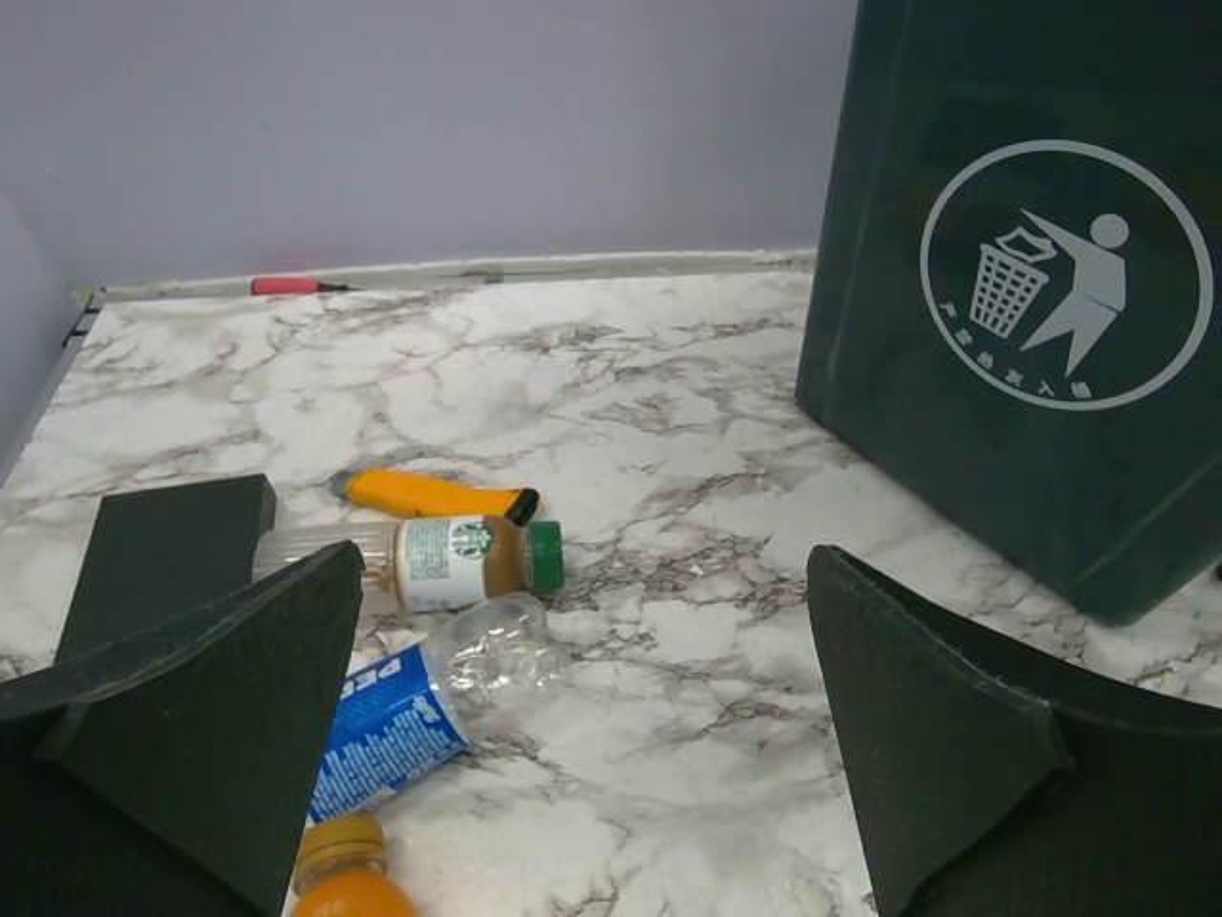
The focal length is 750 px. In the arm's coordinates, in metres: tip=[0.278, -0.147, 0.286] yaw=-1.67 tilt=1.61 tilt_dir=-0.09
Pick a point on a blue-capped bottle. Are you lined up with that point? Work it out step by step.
Blue-capped bottle: at (413, 707)
Going straight down, the gripper lands at: (586, 892)
Error right in the image ≈ -0.084 m
Error up in the image ≈ 0.067 m
Image right, in the arm's axes = (cos(yaw), sin(yaw)) = (cos(-1.67), sin(-1.67)) = (-0.099, -0.995)
Image up, in the arm's axes = (-sin(yaw), cos(yaw)) = (0.995, -0.099)
Move = error right * image right + error up * image up = -0.084 * (-0.099, -0.995) + 0.067 * (0.995, -0.099) = (0.075, 0.077) m
New position = tip + move = (0.278, -0.147) + (0.075, 0.077) = (0.353, -0.070) m
Distance to move = sqrt(0.075^2 + 0.077^2) = 0.107 m
Lined up (within 0.02 m)? 0.107 >= 0.02, so no
